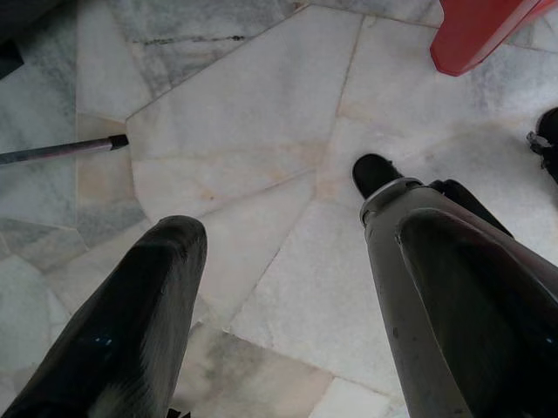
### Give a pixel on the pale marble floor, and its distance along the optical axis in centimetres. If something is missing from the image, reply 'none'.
(261, 173), 63.6 cm

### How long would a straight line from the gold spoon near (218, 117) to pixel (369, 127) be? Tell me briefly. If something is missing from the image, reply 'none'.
none

